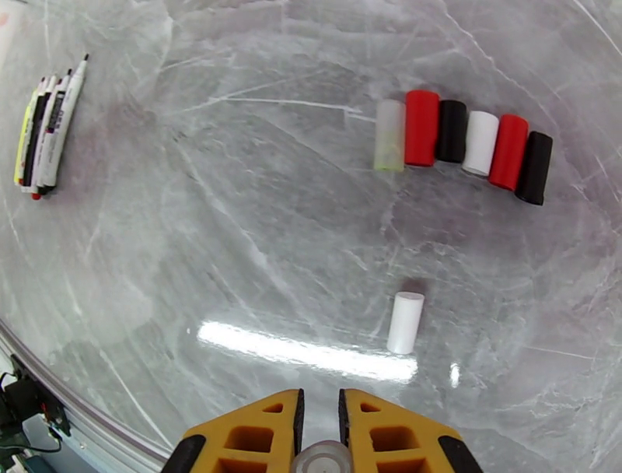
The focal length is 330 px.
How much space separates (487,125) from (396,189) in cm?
6.1

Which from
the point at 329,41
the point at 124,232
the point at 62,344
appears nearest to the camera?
the point at 329,41

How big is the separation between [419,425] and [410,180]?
0.424ft

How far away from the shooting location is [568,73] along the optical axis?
0.439ft

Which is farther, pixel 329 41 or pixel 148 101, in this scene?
pixel 148 101

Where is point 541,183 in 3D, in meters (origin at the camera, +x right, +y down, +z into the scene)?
(0.115, -0.028, 0.138)

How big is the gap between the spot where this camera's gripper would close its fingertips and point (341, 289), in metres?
0.095

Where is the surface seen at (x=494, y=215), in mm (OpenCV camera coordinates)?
(94, -12, 158)

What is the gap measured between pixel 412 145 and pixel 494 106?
0.058 meters

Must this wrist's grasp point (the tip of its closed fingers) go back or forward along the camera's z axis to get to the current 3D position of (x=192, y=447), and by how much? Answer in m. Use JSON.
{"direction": "back", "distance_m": 0.035}

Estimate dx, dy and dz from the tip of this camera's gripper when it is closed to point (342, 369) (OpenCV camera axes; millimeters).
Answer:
(12, 30, 97)

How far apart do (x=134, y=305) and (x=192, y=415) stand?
101 mm

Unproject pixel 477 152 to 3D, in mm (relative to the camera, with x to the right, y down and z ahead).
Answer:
(79, -42, 146)

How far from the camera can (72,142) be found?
0.231 m

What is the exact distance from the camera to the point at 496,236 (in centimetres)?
15.9

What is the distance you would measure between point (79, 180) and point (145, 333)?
15.0 cm

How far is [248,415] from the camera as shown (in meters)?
0.071

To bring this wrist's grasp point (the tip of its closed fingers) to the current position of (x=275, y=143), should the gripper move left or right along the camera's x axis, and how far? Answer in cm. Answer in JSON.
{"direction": "left", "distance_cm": 2.7}

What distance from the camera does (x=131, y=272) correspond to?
0.221 meters

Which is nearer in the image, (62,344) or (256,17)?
(256,17)

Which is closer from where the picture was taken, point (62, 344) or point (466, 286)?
point (466, 286)

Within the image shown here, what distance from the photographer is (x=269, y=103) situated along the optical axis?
0.181 meters

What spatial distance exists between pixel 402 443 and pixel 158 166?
8.51 inches

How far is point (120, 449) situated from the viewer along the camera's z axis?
10.46 inches

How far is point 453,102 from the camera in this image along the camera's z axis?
0.476ft

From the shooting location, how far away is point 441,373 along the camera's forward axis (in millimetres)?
173

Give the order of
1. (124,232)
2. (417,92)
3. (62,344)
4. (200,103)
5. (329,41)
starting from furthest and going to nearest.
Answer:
(62,344)
(124,232)
(200,103)
(329,41)
(417,92)
